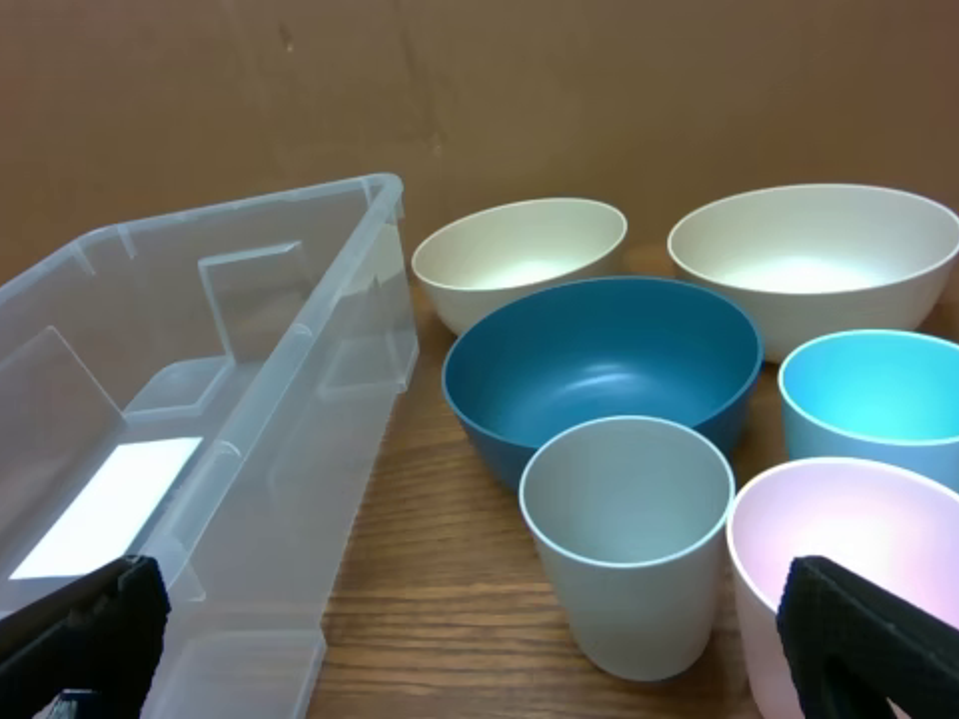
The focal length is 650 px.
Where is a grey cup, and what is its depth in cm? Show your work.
Pixel: (628, 540)
Endpoints: (597, 664), (639, 416)
Apparent size = √((639 − 597)² + (664 − 416)²) = 252 px
Actual size ≈ 10.0 cm
Distance = focal length × actual size / apparent size = 650 × 10.0 / 252 = 25.8 cm
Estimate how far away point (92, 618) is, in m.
0.078
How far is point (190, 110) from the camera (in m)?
0.580
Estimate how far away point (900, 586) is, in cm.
21.8
